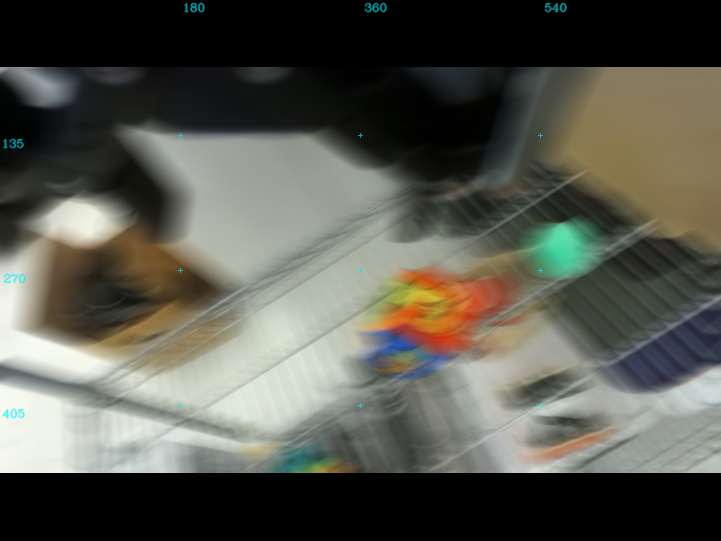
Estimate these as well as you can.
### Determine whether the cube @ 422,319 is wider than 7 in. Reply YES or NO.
NO

